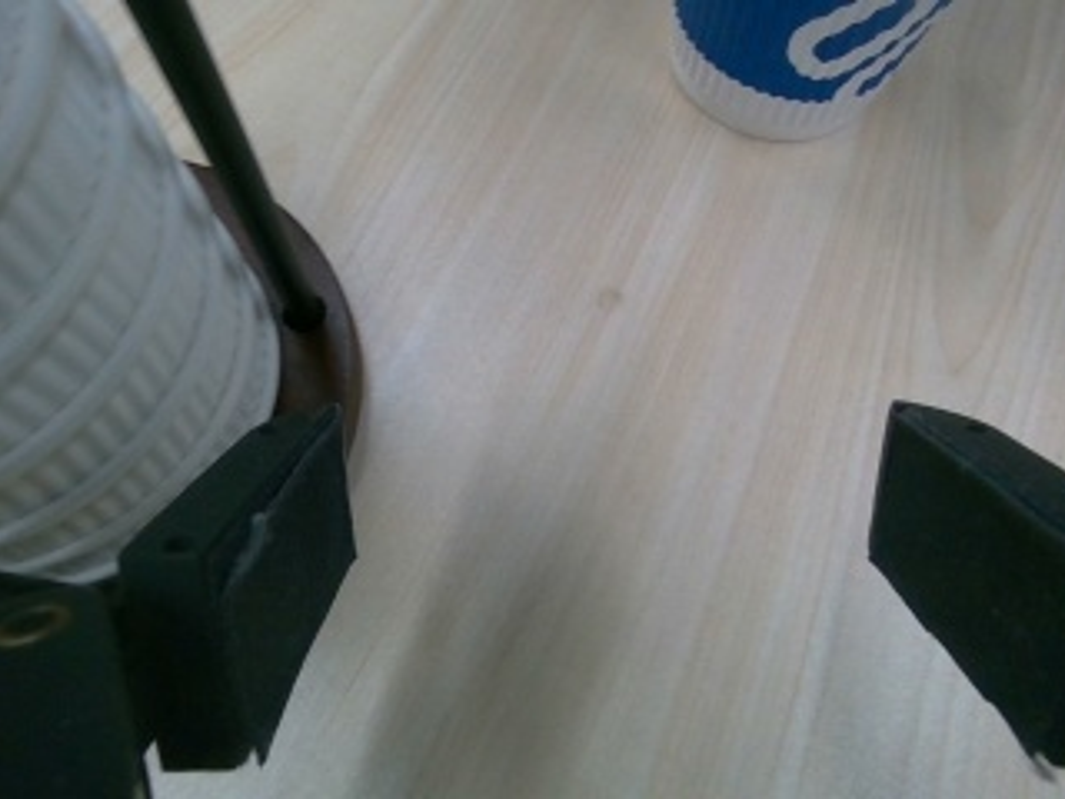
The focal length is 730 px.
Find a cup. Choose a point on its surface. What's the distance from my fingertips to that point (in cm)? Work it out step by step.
Where the fingertips would meet: pixel (604, 447), depth ≈ 11.4 cm
Cup: pixel (783, 61), depth ≈ 16.6 cm
Ahead = object depth - fingertip depth = 16.6 - 11.4 = 5.2 cm
Right of the fingertips ≈ 4.6 cm
Down from the fingertips ≈ -8.5 cm
Straight-line distance = √(ahead² + right² + down²) = √(5.2² + 4.6² + (-8.5)²) = 11.0 cm
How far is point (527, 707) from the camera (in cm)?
13.6
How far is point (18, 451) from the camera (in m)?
0.085
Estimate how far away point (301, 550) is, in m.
0.082
